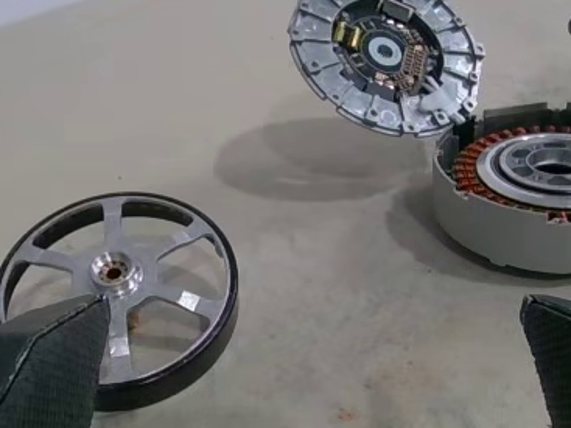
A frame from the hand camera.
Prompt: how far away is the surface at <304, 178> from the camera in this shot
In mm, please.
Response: 303 millimeters

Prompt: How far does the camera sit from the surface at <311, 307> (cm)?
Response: 22.6 centimeters

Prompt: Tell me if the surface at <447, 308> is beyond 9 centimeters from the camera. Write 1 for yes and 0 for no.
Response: 1

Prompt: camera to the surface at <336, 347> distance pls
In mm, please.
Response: 207 millimeters

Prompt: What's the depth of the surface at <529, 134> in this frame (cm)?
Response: 26.7 centimeters

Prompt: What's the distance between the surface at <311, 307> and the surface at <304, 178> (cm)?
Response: 9.3 centimeters

